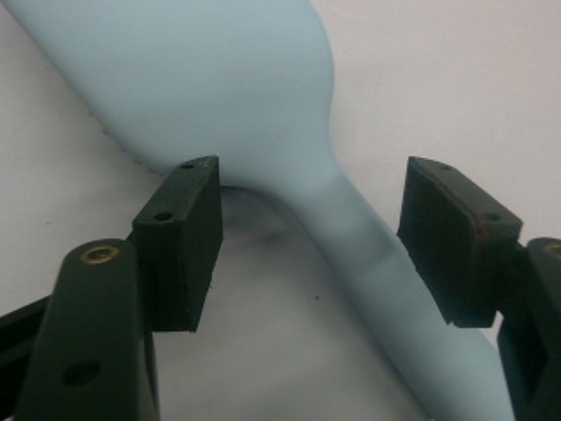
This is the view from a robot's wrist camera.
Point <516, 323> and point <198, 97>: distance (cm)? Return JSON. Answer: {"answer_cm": 9.2}
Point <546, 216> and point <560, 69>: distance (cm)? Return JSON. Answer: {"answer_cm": 7.6}
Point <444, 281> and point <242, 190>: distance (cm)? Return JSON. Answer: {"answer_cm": 7.6}
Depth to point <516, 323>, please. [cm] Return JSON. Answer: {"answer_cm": 7.0}
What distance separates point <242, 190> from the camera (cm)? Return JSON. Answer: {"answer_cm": 13.7}
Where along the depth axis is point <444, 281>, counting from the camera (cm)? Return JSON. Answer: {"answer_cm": 8.6}
